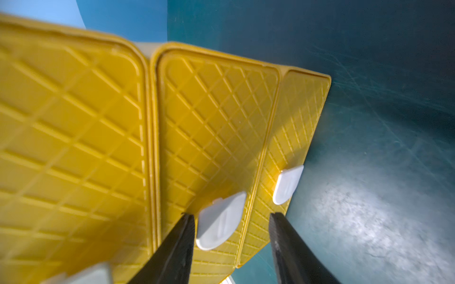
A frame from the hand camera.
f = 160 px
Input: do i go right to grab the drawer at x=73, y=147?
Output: No.
